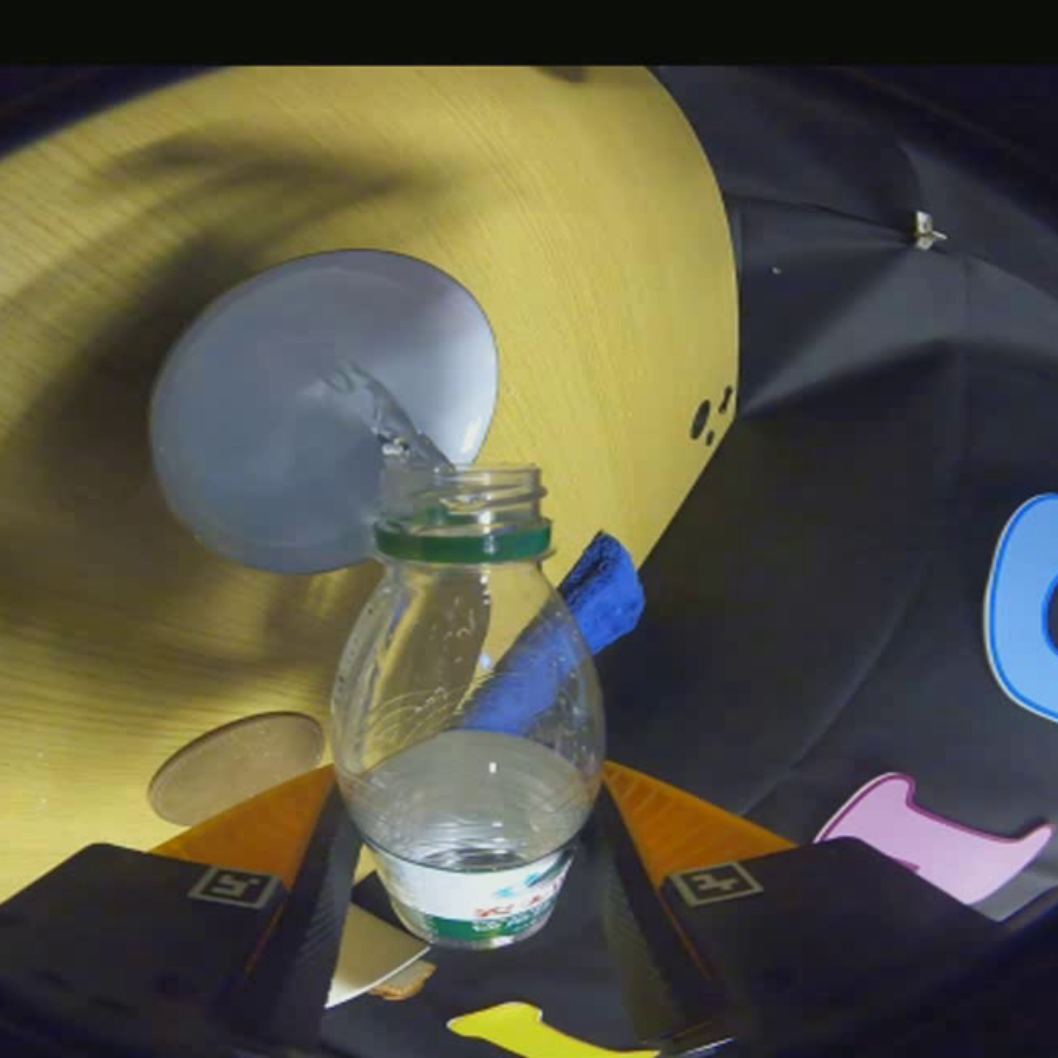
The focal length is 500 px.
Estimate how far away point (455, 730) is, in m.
0.10
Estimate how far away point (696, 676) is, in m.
0.43
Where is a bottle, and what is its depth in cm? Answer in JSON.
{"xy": [468, 696], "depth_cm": 9.5}
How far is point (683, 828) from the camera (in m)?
0.10
